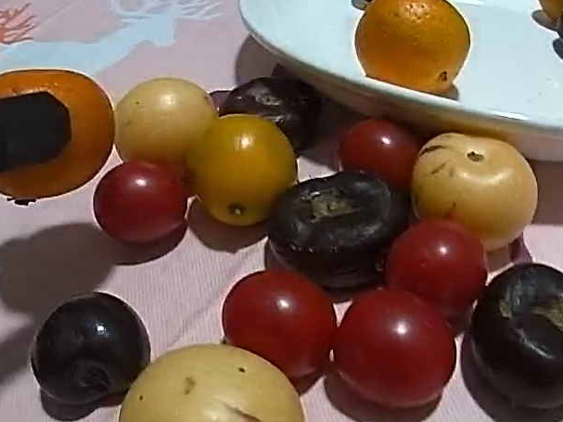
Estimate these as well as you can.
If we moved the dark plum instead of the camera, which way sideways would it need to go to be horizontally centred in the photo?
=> right
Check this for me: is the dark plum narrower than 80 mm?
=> yes
